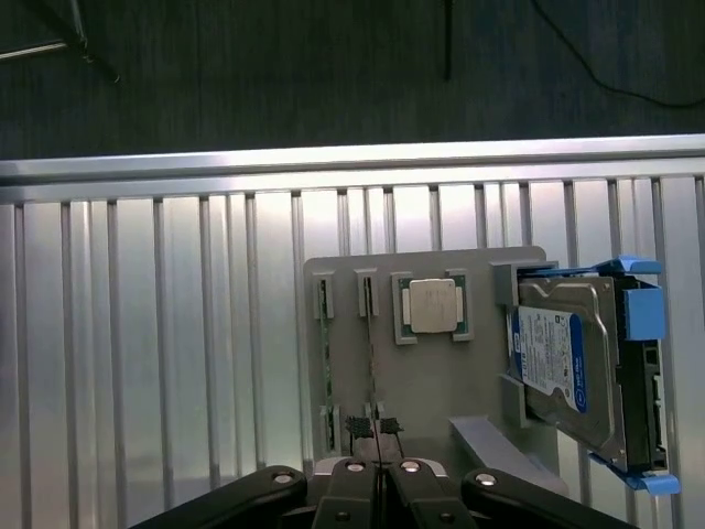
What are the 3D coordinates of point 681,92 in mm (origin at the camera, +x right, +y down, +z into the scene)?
(996, -536, 1296)

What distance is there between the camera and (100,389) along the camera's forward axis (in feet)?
1.20

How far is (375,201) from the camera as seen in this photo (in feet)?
1.24

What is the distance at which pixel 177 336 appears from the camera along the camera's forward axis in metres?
0.37

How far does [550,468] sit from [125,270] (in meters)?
0.40

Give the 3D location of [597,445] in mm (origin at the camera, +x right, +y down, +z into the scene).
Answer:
(138, 99, 241)

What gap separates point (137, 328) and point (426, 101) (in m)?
1.11

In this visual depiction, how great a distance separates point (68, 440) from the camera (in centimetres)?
36.4

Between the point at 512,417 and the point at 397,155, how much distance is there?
236 mm

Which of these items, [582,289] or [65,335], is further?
[65,335]

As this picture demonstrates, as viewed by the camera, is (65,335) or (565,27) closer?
(65,335)

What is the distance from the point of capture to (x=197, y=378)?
1.209ft

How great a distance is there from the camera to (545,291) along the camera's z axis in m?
0.29

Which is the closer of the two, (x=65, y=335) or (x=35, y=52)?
(x=65, y=335)

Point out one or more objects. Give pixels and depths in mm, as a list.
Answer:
- slatted metal table (165, 365): 368 mm
- silver processor chip (431, 305): 353 mm

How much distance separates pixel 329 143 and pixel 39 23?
3.016 feet

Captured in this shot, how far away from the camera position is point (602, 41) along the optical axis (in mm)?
1293

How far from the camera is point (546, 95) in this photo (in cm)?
127.3
